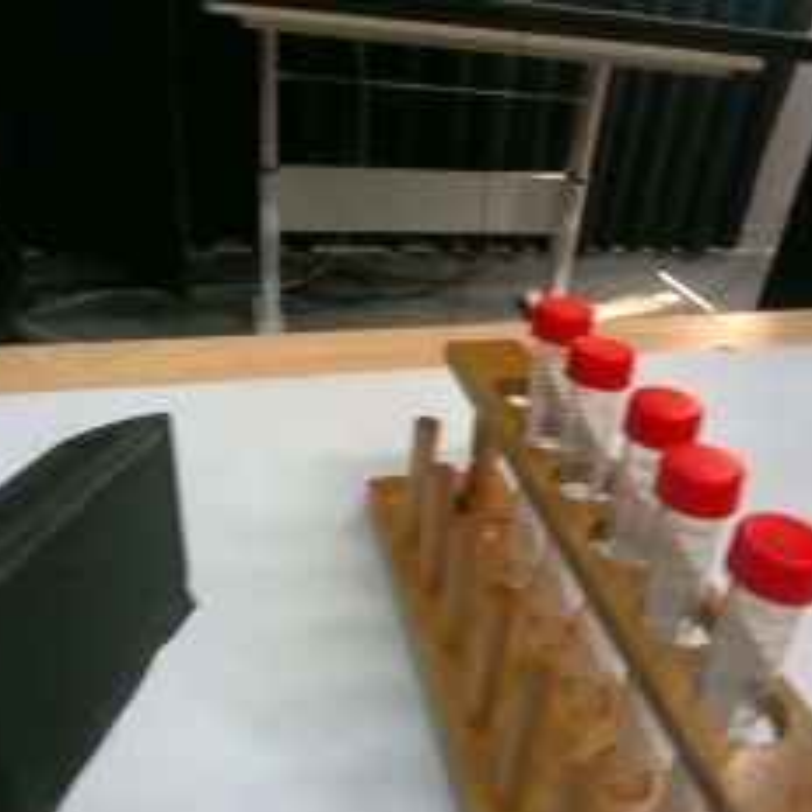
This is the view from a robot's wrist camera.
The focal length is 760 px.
required jaw opening for the red screw cap located at (666, 411) (metres): 0.02
measured depth of the red screw cap located at (666, 411) (metres): 0.20
direct distance the wooden rack located at (526, 687)–the red screw cap located at (666, 411) (metres): 0.08
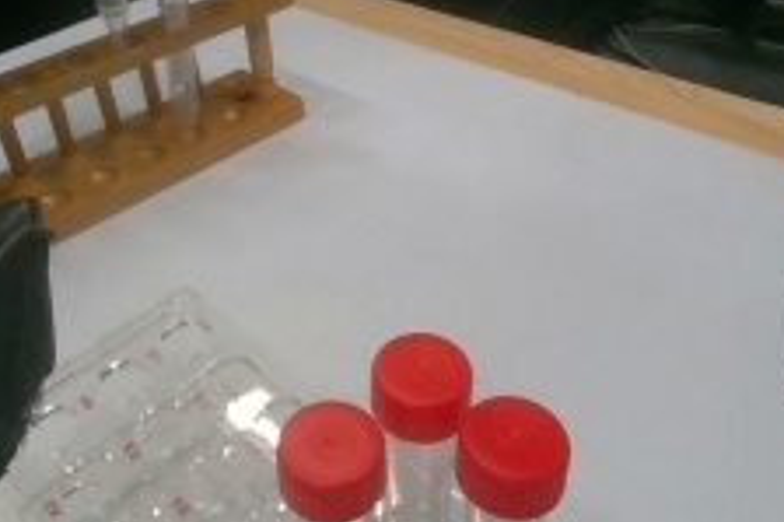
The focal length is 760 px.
measured depth of the wooden rack (metres): 0.44
direct distance the red screw cap located at (516, 439)–the wooden rack located at (110, 166) (metres): 0.34
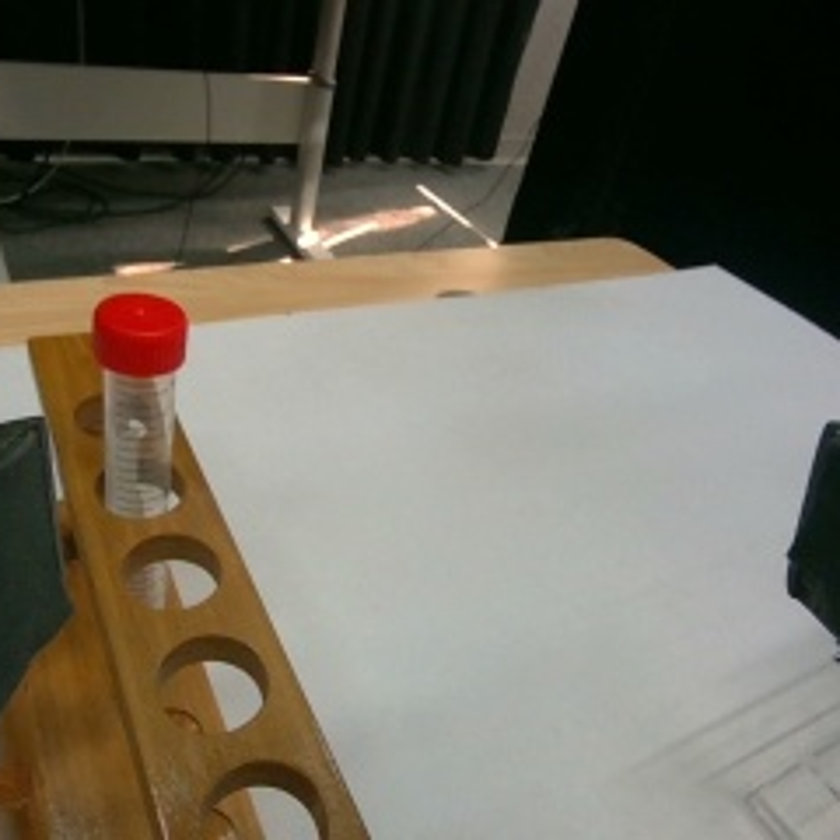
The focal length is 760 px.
measured depth of the red cap (metres): 0.17
